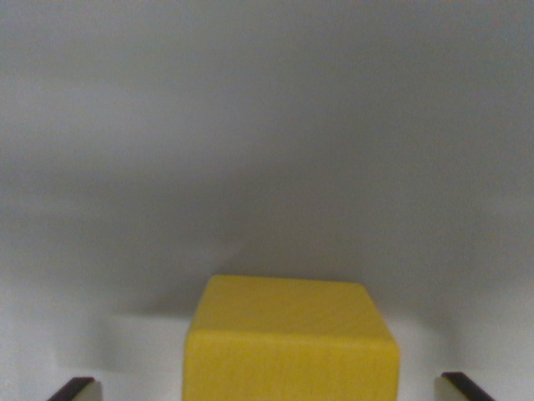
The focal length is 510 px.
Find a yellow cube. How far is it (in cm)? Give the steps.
Position in the image: (269, 338)
Endpoints: (187, 338), (392, 338)
Size in the image = 392 − 187 = 205 px
Real size ≈ 4.2 cm
Distance from the camera = focal length × real size / size in the image = 510 × 4.2 / 205 = 10.4 cm
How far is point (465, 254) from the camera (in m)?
0.140
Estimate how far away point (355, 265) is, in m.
0.141
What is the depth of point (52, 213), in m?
0.139
